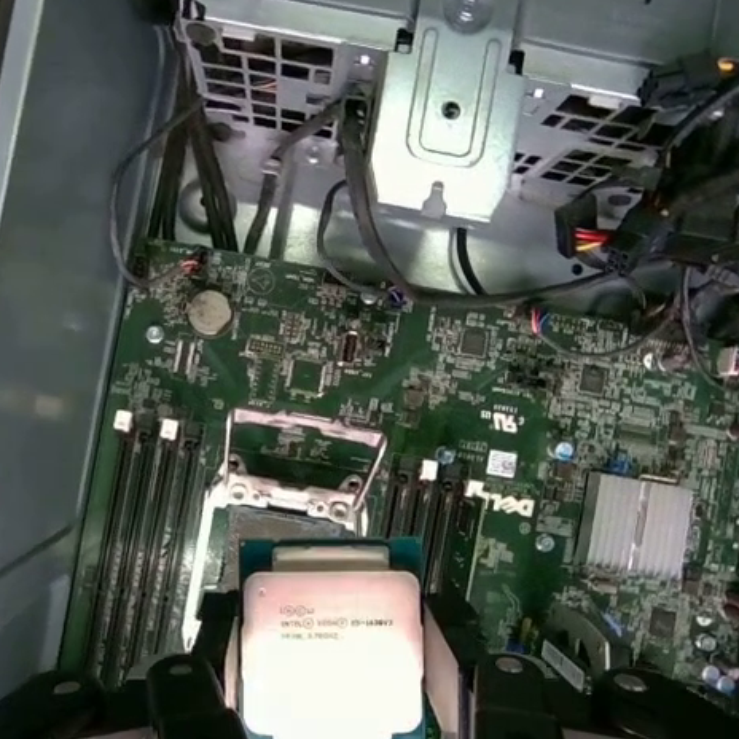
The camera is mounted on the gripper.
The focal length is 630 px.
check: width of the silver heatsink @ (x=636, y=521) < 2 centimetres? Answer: No
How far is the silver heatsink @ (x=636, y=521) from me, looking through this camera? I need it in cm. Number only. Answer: 28.2
